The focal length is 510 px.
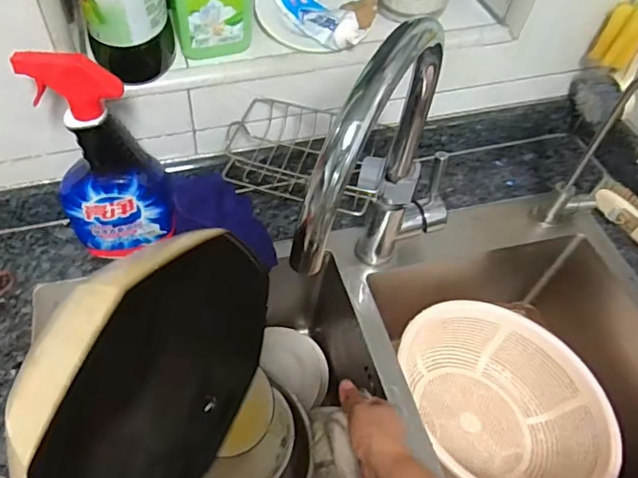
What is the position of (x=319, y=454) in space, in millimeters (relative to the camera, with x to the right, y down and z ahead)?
(-1, 211, 493)

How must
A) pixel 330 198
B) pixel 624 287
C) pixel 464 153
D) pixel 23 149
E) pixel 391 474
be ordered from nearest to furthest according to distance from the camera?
pixel 330 198 < pixel 391 474 < pixel 23 149 < pixel 624 287 < pixel 464 153

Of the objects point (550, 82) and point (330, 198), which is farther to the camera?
point (550, 82)

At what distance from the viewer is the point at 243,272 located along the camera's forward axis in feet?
1.674

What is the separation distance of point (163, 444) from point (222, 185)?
341 mm

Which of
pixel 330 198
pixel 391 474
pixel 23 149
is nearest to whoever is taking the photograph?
pixel 330 198

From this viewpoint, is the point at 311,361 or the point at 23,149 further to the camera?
the point at 311,361

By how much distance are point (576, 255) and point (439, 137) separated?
0.256 m

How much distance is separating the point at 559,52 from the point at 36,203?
0.735 m

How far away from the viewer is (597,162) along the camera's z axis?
0.809m

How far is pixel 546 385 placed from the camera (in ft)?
2.411

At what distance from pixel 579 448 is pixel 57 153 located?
0.761 metres

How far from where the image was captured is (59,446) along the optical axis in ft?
1.477

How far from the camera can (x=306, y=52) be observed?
63.2cm

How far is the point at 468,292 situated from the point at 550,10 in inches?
15.39

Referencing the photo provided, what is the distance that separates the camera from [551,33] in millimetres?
723

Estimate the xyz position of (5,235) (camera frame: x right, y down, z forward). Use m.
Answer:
(-0.433, -0.005, 0.652)

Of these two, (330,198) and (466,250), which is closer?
(330,198)

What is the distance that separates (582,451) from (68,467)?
23.94 inches

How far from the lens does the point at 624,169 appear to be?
783mm

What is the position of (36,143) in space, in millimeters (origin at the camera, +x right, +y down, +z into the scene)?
(-354, -120, 602)

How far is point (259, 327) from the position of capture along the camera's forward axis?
554 millimetres

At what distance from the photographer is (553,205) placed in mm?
749
